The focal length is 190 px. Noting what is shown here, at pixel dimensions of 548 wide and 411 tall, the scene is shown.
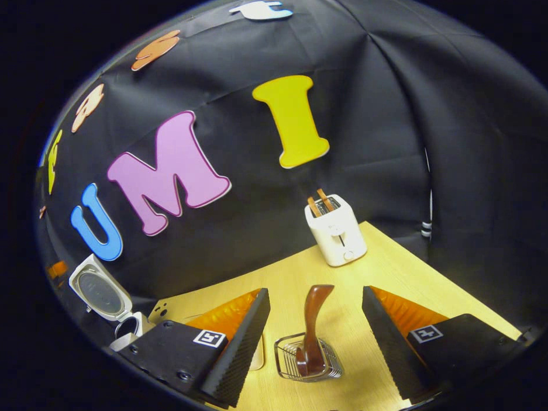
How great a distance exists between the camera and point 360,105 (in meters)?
0.448

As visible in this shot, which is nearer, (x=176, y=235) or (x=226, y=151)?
(x=226, y=151)

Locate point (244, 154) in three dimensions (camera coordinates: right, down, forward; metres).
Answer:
(-0.087, -0.160, 0.505)

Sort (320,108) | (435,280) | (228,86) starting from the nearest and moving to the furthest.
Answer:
(435,280)
(228,86)
(320,108)

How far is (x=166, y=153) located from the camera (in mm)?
458

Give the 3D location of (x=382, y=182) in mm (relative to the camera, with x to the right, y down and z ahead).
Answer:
(352, -89, 537)

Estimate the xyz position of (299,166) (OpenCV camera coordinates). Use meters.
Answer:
(0.073, -0.134, 0.549)

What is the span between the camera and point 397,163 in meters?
0.488

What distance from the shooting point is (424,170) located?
45.0 centimetres

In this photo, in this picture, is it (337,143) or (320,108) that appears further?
(337,143)

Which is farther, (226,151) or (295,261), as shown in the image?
(295,261)

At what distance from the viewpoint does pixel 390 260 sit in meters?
0.388

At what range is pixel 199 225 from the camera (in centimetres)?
57.1

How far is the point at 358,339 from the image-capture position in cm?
23.1

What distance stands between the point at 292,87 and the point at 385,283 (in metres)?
0.621

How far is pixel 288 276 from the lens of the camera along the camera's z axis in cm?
54.6

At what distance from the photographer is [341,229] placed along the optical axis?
0.430 metres

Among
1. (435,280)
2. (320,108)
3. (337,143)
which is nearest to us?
(435,280)

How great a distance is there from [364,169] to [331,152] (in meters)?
0.126

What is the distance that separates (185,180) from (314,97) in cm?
45.8

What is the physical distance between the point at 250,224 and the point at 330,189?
0.294m

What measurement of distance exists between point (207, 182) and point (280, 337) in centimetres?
48.8

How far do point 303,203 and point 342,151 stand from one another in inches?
9.08
